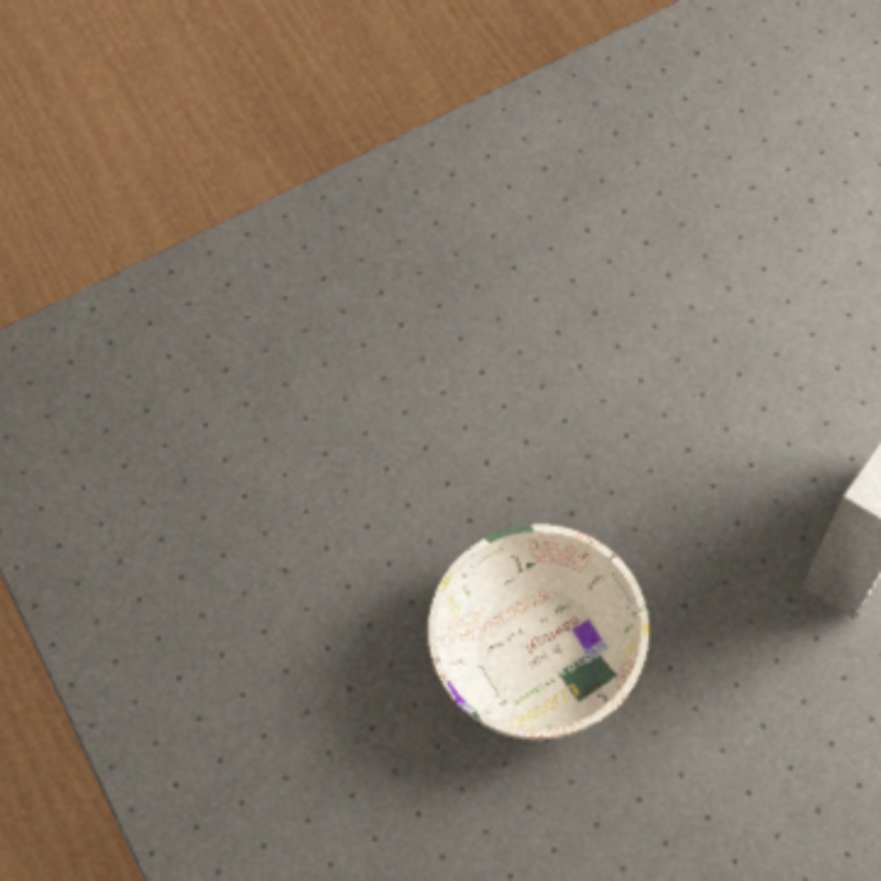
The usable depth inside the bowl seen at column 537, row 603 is 3.7 centimeters.
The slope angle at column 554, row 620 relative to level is 0 degrees.
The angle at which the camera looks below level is 66 degrees.
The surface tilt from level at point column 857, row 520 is 89 degrees.
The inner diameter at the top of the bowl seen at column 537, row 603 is 10.8 centimeters.
